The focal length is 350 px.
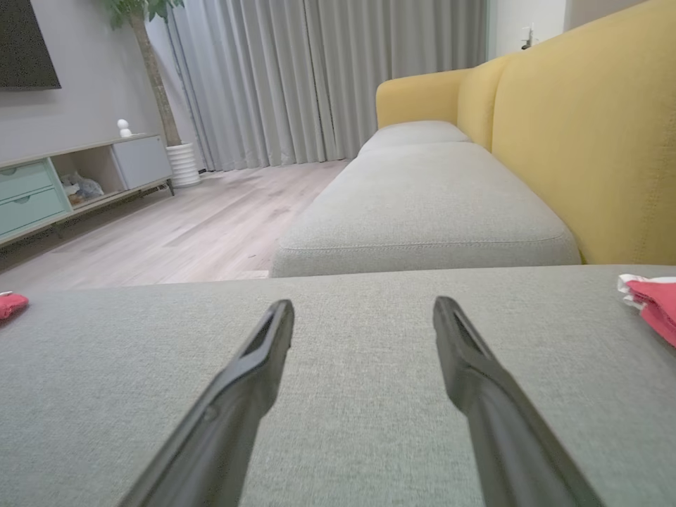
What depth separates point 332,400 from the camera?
22.9 cm

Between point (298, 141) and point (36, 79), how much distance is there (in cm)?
209.4

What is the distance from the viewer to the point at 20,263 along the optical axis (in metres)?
1.923

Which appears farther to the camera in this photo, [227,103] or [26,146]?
[227,103]

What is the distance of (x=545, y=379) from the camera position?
8.74 inches

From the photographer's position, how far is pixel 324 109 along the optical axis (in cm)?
358.7

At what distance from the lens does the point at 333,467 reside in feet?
0.610

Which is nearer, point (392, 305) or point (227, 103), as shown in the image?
point (392, 305)

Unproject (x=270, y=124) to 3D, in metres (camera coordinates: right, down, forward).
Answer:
(-0.697, -1.329, 3.745)

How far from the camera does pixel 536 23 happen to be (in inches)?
69.53

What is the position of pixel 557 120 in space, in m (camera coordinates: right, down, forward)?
(0.470, -0.287, 0.732)

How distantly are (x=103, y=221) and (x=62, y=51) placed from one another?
4.009ft

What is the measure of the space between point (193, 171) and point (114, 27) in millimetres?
1234

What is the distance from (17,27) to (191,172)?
4.731 feet

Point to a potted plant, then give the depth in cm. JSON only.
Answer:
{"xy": [184, 165], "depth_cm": 326.4}

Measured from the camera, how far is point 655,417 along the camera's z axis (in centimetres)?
18.4

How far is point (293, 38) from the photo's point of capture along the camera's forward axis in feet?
11.177

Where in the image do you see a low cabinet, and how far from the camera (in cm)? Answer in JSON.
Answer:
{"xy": [14, 197], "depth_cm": 187.2}

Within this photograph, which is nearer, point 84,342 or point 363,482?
point 363,482
